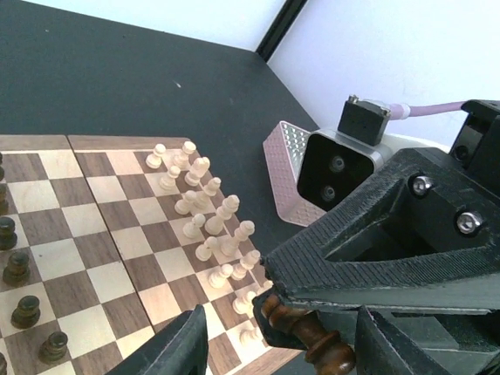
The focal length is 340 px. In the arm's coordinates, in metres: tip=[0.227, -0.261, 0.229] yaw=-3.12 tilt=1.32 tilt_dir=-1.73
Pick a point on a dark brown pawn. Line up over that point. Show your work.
Dark brown pawn: at (26, 316)
Going straight down, the gripper lands at: (283, 329)
Gap right in the image ~ -0.077 m
Gap up in the image ~ 0.062 m
Image right, in the arm's axes = (cos(yaw), sin(yaw)) = (cos(-3.12), sin(-3.12)) = (-1.000, -0.022)
Image up, in the arm's axes = (-sin(yaw), cos(yaw)) = (0.022, -1.000)
Move = gap right * image right + gap up * image up = -0.077 * (-1.000, -0.022) + 0.062 * (0.022, -1.000) = (0.078, -0.060) m
Target = tip + move = (0.227, -0.261) + (0.078, -0.060) = (0.305, -0.321) m
Length of the move = sqrt(0.078**2 + (-0.060)**2) = 0.098 m
Lined up already (within 0.02 m)? 0.098 >= 0.02, so no
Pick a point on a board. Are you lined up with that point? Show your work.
Board: at (117, 270)
Going straight down, the gripper lands at: (283, 329)
Gap right in the image ~ -0.037 m
Gap up in the image ~ 0.123 m
Image right, in the arm's axes = (cos(yaw), sin(yaw)) = (cos(-3.12), sin(-3.12)) = (-1.000, -0.022)
Image up, in the arm's axes = (-sin(yaw), cos(yaw)) = (0.022, -1.000)
Move = gap right * image right + gap up * image up = -0.037 * (-1.000, -0.022) + 0.123 * (0.022, -1.000) = (0.040, -0.122) m
Target = tip + move = (0.227, -0.261) + (0.040, -0.122) = (0.267, -0.383) m
Length of the move = sqrt(0.040**2 + (-0.122)**2) = 0.128 m
Lined up (within 0.02 m)? 0.128 >= 0.02, so no
